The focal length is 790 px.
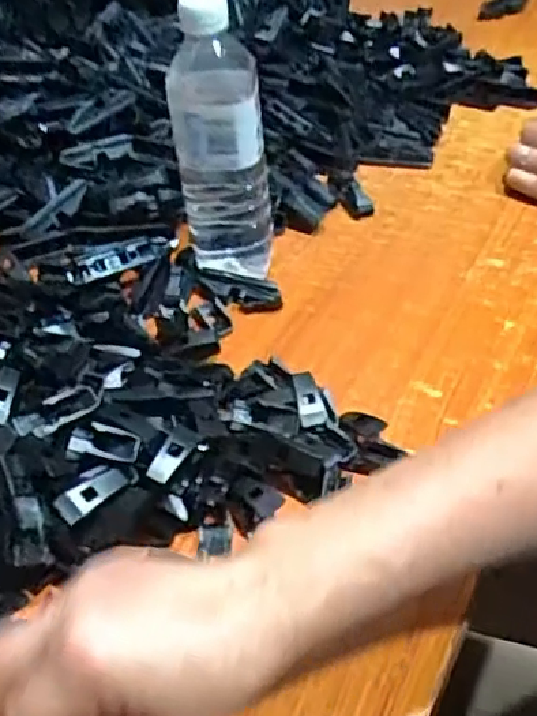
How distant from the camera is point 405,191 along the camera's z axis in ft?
2.384

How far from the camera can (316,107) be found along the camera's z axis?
0.815 meters

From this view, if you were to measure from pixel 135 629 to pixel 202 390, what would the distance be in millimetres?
232

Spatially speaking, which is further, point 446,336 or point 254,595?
point 446,336

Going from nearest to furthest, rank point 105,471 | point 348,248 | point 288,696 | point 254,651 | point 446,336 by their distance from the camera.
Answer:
point 254,651
point 288,696
point 105,471
point 446,336
point 348,248

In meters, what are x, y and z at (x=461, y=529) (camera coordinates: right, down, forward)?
(0.079, 0.070, 0.322)

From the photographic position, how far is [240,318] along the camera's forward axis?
601 millimetres

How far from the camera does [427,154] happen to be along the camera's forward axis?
763 millimetres

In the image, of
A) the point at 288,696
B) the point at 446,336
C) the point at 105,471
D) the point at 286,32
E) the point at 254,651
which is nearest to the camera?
the point at 254,651

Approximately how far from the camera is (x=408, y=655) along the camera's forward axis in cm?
38.5

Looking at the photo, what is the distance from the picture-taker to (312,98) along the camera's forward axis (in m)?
0.818

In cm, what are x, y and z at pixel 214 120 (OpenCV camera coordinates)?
(-3.8, -16.6, 55.0)

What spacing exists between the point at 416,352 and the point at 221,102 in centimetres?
22.2

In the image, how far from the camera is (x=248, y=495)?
0.452 metres

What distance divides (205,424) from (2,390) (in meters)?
0.131

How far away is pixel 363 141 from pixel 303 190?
4.60 inches

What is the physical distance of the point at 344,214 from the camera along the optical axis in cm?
69.6

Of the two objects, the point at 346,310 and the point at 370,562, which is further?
the point at 346,310

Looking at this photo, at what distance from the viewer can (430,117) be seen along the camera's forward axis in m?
0.804

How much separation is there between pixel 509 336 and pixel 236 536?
247mm

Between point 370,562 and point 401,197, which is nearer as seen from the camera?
point 370,562

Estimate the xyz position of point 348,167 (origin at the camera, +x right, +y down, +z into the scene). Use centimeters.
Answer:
(7.7, -18.3, 75.5)

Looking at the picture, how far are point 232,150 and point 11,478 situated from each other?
0.898 feet
